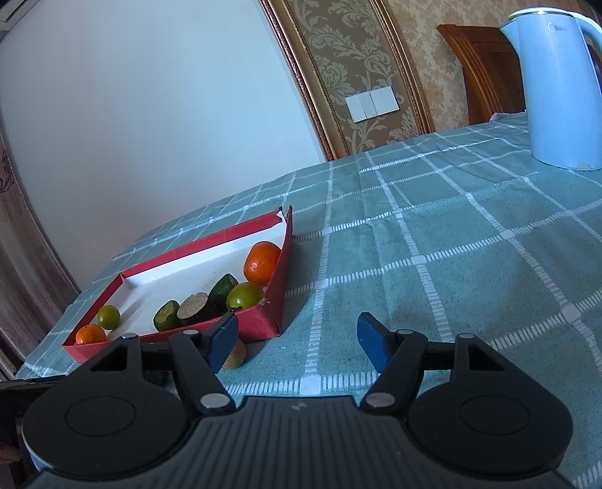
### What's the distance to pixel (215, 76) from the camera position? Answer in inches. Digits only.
31

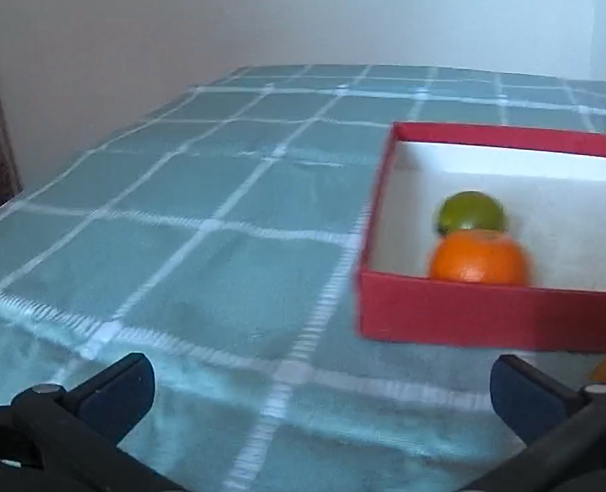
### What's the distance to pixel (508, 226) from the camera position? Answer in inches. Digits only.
11

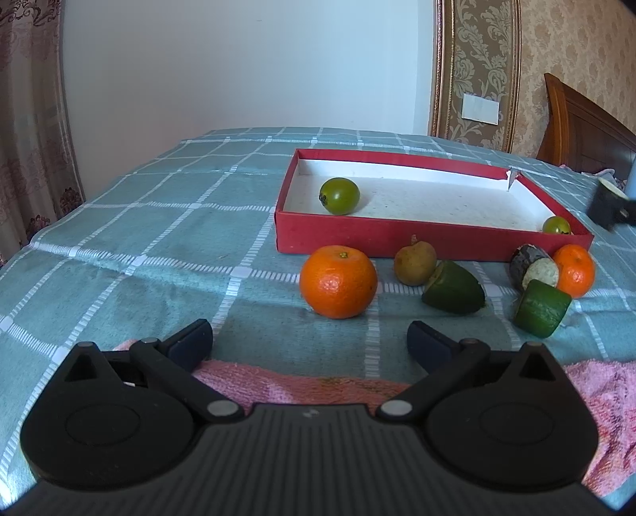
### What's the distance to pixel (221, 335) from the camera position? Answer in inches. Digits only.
6

